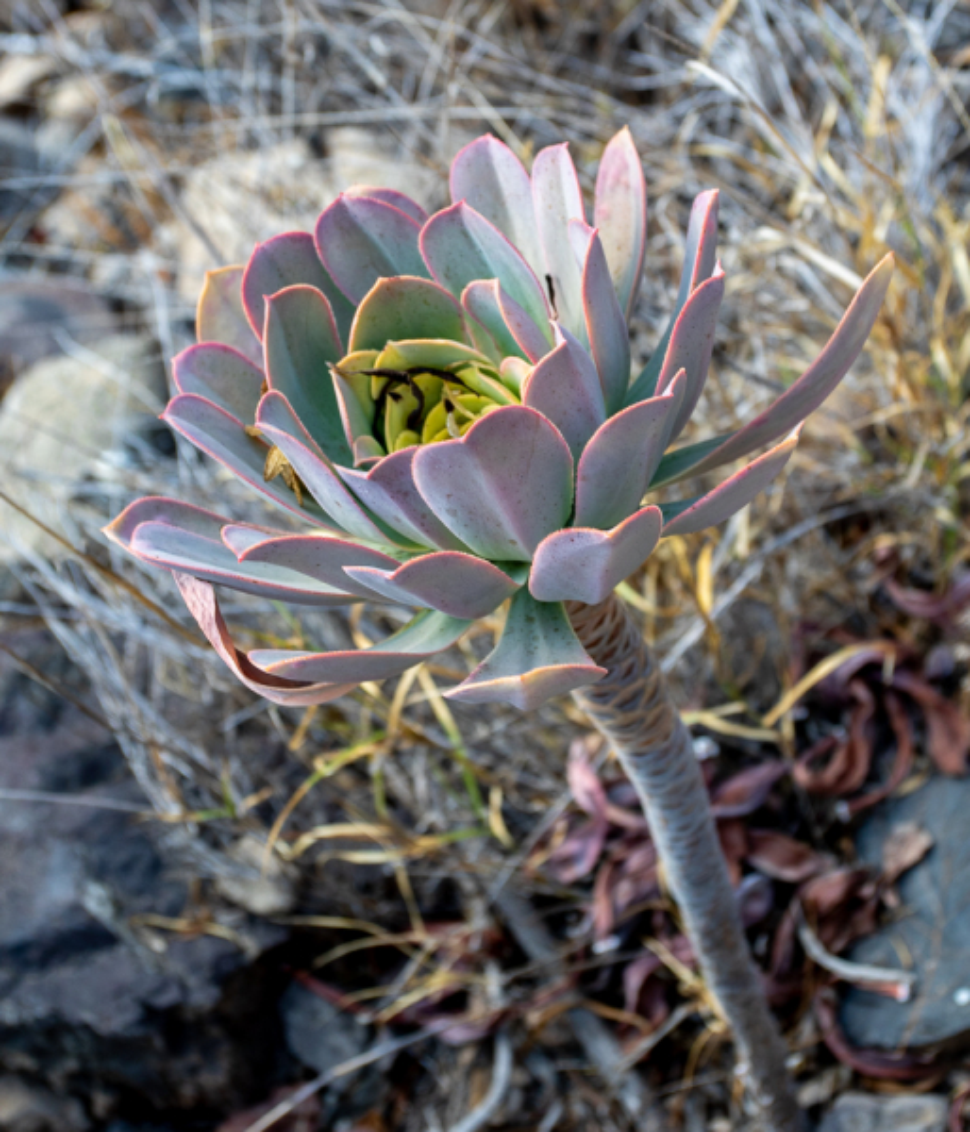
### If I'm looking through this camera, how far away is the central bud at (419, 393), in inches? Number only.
14.0

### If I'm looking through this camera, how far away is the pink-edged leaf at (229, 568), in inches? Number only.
13.9

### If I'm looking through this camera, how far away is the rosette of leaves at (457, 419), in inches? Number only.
13.7

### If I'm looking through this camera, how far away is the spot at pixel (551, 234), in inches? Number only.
14.4

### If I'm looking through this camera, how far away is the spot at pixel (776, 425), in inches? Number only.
13.8

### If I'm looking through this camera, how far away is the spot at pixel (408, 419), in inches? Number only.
14.2

